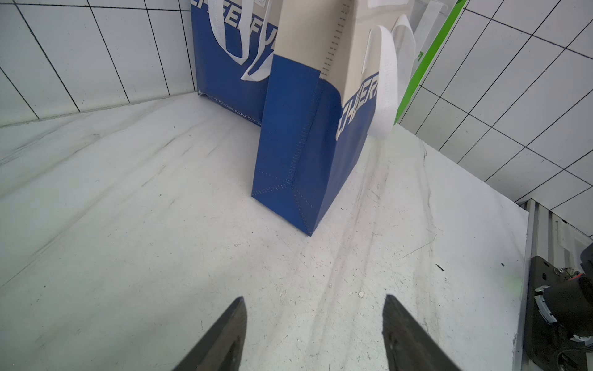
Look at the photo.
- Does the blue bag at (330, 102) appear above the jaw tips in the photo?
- Yes.
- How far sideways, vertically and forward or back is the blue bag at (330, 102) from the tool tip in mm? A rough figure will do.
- Should be 21 millimeters to the right, 67 millimeters up and 138 millimeters forward.
